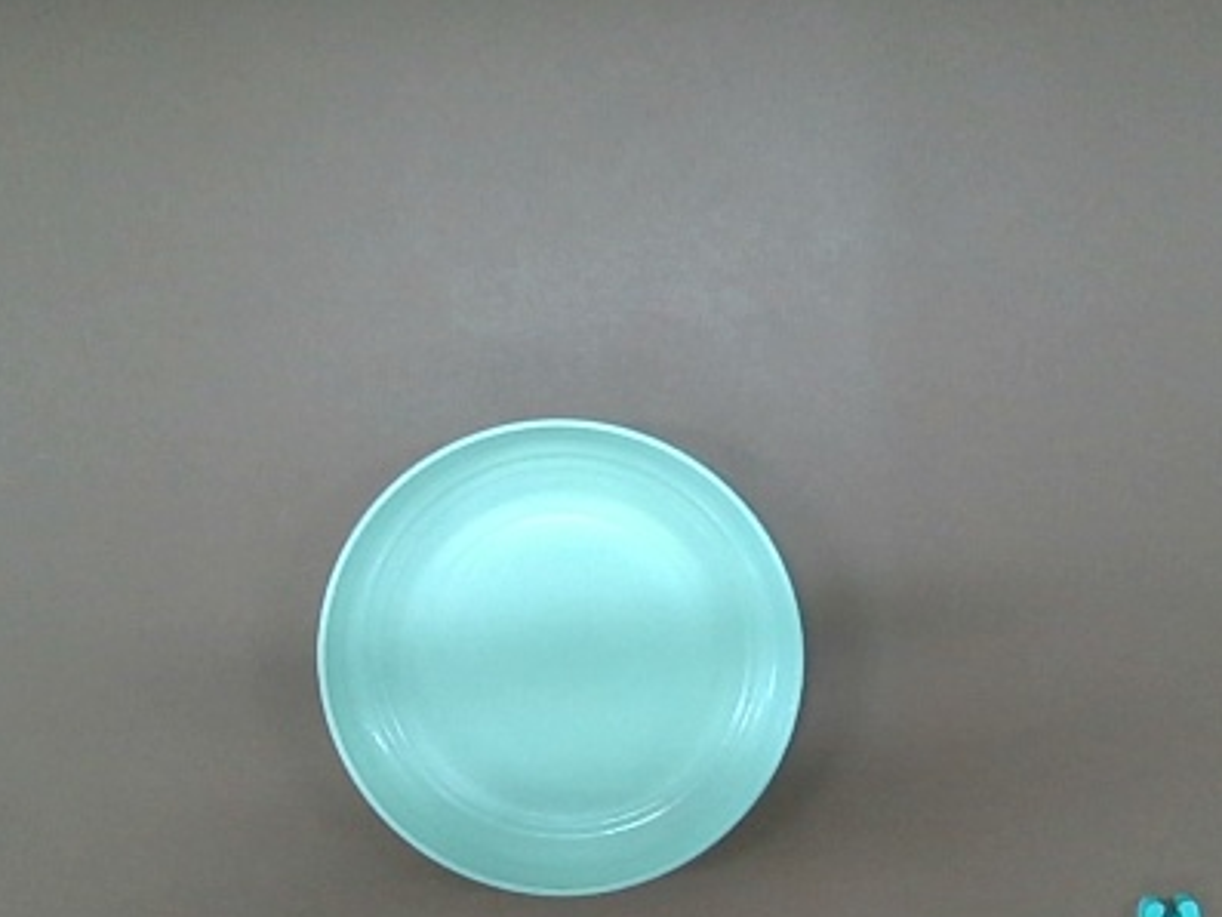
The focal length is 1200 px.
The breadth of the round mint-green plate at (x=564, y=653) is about 20 centimeters.
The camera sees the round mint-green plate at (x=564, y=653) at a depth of 51 centimeters.
